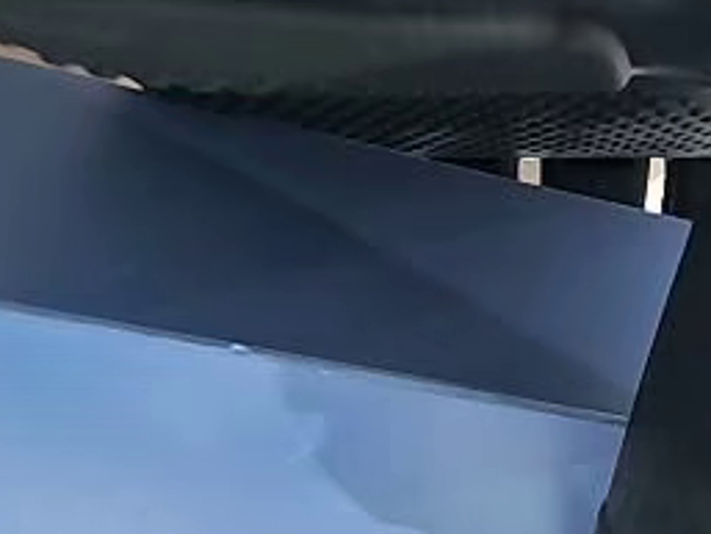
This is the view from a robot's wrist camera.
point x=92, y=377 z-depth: 95 millimeters.
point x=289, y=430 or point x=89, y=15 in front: Point x=89, y=15.
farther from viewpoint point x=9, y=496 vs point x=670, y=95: Point x=9, y=496.
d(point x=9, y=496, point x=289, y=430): 37 millimeters.
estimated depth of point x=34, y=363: 96 millimeters.
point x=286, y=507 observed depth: 101 millimeters.
